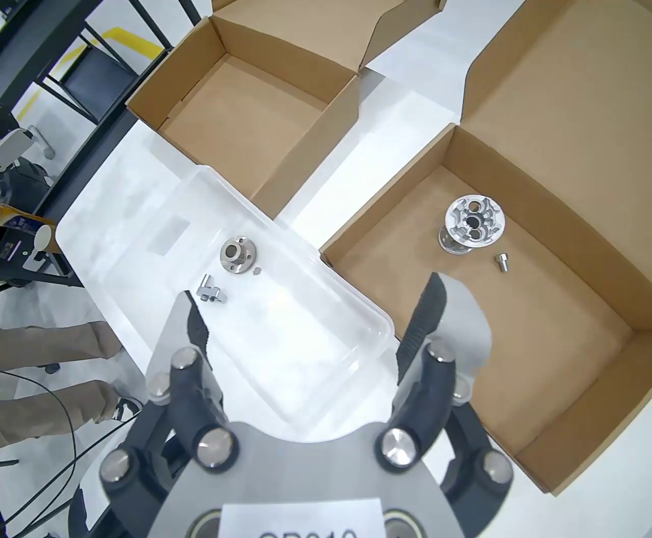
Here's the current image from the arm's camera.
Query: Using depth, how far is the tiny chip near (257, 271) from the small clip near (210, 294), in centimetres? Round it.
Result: 7
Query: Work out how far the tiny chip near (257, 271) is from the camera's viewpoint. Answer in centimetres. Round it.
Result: 36
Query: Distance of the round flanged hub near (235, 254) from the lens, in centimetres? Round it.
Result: 35
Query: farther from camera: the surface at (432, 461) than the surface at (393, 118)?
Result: no
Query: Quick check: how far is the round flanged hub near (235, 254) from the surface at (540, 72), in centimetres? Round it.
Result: 42
